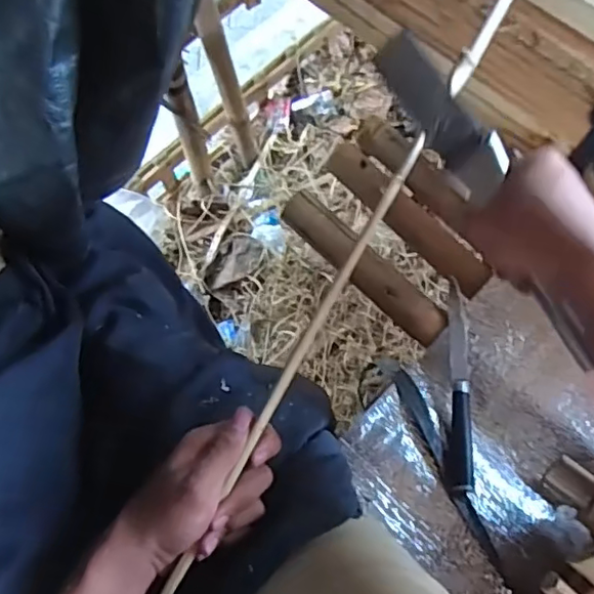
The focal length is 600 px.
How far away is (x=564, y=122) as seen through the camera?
64.3cm

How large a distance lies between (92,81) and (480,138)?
0.33 m

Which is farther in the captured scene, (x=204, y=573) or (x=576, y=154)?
(x=576, y=154)

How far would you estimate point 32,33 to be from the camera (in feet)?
1.58

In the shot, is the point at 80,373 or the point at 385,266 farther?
the point at 385,266

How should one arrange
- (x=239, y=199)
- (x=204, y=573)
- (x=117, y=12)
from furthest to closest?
(x=239, y=199) > (x=117, y=12) > (x=204, y=573)

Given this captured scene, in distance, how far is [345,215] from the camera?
4.025 ft

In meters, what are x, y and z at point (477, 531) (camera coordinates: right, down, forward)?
(0.171, 0.222, 0.564)

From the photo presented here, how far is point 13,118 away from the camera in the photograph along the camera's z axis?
0.51 metres

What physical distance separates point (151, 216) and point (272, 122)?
36.2 cm

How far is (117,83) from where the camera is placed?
536mm

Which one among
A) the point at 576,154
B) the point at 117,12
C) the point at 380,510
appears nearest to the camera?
the point at 117,12

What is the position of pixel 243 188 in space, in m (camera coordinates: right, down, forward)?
(-0.116, -0.230, 1.307)

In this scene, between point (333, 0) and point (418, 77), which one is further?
point (333, 0)

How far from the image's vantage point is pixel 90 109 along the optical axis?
0.55m

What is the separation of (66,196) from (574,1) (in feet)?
1.60

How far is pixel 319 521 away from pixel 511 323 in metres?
0.32

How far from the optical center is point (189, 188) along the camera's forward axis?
1.32 meters

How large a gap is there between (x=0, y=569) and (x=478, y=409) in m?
0.46

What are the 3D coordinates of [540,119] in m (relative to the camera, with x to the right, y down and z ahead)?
(0.259, -0.188, 0.661)

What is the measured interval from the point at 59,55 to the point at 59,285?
0.23 metres

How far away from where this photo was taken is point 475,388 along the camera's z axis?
63.0cm

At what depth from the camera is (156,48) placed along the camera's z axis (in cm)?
51.1
